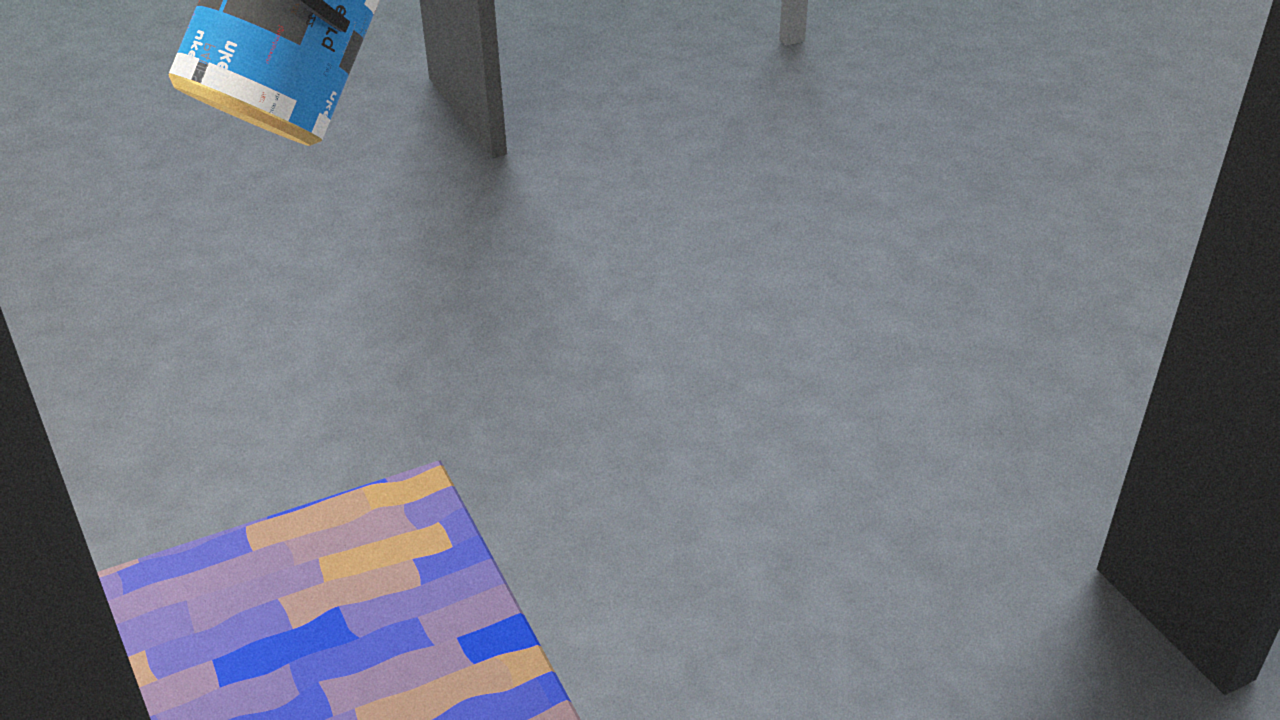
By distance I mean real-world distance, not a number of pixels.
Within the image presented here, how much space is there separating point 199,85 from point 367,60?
104.62 inches

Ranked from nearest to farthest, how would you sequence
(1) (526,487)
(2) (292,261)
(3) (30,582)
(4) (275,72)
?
1. (3) (30,582)
2. (4) (275,72)
3. (1) (526,487)
4. (2) (292,261)

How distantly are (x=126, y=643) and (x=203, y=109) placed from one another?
246.9 cm

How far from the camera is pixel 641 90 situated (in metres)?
2.992

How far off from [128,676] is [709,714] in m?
1.355

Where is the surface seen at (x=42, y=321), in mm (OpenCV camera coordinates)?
(-1069, -69, 2327)

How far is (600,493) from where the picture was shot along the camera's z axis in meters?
1.975

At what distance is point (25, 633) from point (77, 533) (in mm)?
31

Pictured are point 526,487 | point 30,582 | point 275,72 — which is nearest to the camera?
point 30,582

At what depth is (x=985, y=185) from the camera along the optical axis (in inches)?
104.47

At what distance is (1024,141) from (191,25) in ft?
8.036

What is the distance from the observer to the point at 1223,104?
291.1cm

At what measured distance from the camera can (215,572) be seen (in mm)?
728

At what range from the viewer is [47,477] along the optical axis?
0.324 metres

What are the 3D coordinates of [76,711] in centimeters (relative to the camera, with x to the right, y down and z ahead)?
(-15.0, 9.4, 34.7)

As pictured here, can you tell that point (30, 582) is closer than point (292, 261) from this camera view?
Yes

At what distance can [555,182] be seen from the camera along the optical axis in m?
2.680

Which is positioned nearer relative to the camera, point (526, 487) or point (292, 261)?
point (526, 487)

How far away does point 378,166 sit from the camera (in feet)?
8.982

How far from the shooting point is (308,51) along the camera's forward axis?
1.924 feet

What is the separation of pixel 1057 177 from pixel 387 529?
222.0 cm

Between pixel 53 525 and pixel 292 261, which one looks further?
pixel 292 261

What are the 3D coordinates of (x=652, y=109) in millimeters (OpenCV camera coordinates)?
(28, -562, 2920)
